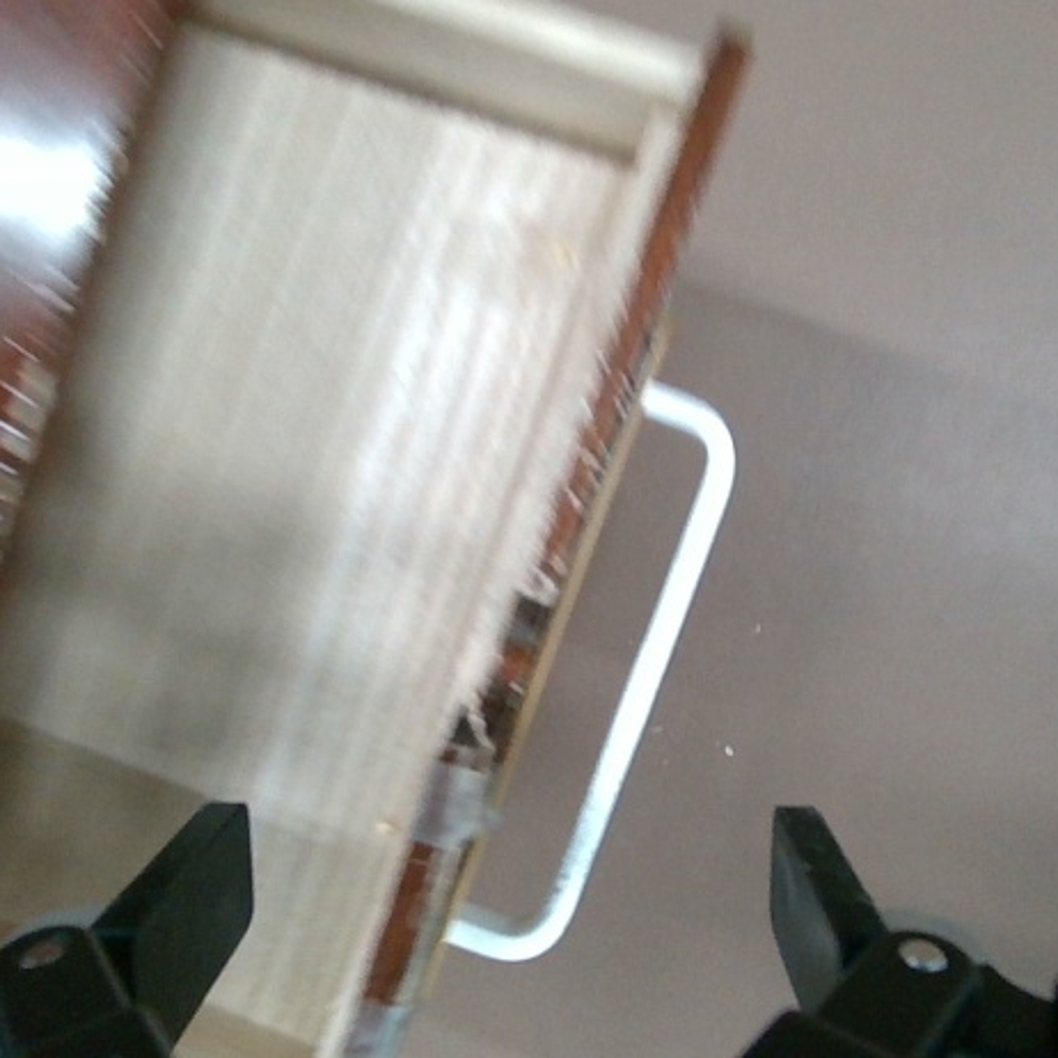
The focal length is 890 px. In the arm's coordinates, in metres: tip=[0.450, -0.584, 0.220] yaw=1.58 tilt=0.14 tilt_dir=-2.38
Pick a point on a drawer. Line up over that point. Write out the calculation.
Drawer: pixel (328, 484)
Where the gripper would land: (596, 666)
Error right in the image ≈ -0.077 m
Error up in the image ≈ 0.077 m
Image right, in the arm's axes = (cos(yaw), sin(yaw)) = (cos(1.58), sin(1.58)) = (-0.009, 1.000)
Image up, in the arm's axes = (-sin(yaw), cos(yaw)) = (-1.000, -0.009)
Move = error right * image right + error up * image up = -0.077 * (-0.009, 1.000) + 0.077 * (-1.000, -0.009) = (-0.076, -0.078) m
Goal = tip + move = (0.450, -0.584) + (-0.076, -0.078) = (0.374, -0.662) m
Distance to move = sqrt((-0.076)^2 + (-0.078)^2) = 0.109 m
Already lined up (within 0.02 m)? 0.109 >= 0.02, so no
